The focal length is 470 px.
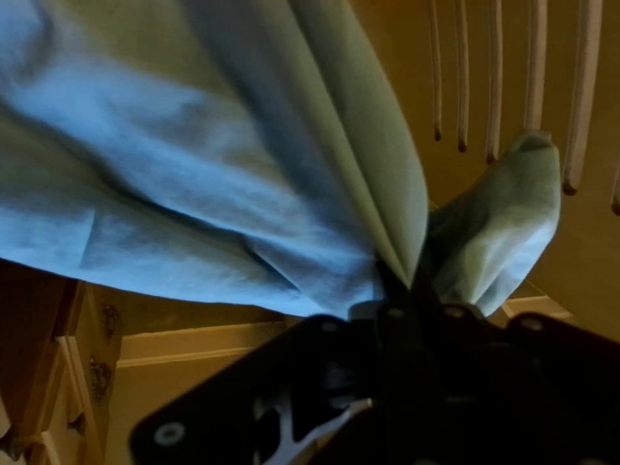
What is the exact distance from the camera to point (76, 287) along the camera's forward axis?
0.75m

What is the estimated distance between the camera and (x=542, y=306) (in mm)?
419

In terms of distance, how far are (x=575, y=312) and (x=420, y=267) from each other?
30.0 centimetres

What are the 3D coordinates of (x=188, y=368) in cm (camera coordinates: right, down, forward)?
(-30.2, 33.8, 117.8)

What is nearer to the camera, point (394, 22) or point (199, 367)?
point (394, 22)

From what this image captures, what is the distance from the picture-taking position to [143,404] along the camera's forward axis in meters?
1.07

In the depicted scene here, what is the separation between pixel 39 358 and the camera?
0.61 meters

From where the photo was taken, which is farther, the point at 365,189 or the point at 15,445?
the point at 15,445

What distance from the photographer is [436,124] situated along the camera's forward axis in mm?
479

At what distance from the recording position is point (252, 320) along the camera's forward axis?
4.252 ft

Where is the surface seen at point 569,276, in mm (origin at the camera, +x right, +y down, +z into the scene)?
(213, 36, 386)

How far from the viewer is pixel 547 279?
1.348 ft

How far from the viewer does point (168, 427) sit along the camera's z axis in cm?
8.7

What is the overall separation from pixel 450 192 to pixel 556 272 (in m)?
0.14

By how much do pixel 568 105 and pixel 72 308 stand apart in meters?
0.69

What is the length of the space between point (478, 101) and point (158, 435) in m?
0.40

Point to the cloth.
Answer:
[190,194]

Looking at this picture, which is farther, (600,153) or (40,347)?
(40,347)
